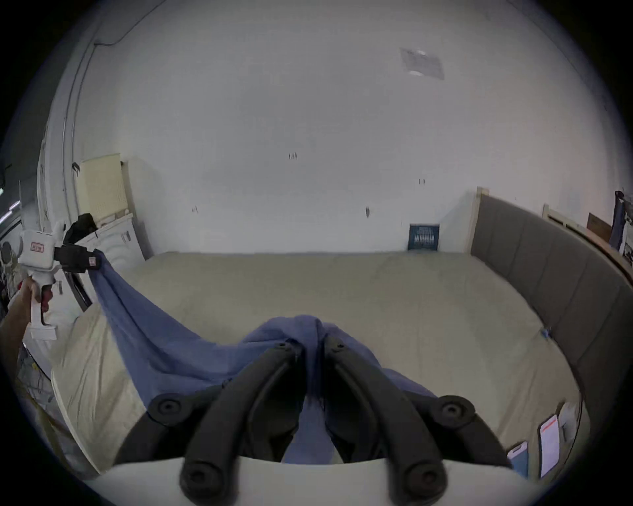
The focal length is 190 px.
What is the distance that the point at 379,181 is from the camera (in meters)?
0.794

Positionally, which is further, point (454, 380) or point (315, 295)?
point (315, 295)

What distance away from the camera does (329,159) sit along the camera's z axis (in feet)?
2.547

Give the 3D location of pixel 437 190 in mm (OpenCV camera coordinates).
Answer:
(593, -311, 768)

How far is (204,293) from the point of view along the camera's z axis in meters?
0.628

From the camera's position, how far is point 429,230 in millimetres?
852

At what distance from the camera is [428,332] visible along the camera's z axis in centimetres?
40.4

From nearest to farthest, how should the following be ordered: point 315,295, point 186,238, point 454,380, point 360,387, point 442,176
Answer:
point 360,387, point 454,380, point 315,295, point 442,176, point 186,238

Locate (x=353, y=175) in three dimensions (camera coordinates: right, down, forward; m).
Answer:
(0.169, -0.353, 0.796)

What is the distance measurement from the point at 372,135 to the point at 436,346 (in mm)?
828

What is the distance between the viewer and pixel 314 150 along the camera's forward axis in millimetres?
763

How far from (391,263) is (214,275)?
2.563 ft

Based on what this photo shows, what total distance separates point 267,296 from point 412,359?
47.8 centimetres

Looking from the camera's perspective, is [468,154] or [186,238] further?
[186,238]

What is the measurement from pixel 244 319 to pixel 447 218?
3.356 ft

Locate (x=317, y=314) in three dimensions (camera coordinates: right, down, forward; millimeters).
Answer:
(3, 176, 519)

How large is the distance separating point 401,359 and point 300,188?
0.782 metres

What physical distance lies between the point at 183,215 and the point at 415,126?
1.367 m

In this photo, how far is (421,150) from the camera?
702mm

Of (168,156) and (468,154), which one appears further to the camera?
(168,156)

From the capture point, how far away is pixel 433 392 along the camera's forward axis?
260 mm

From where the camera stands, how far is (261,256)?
924 millimetres

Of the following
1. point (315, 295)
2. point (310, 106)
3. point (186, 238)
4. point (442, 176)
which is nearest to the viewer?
point (315, 295)
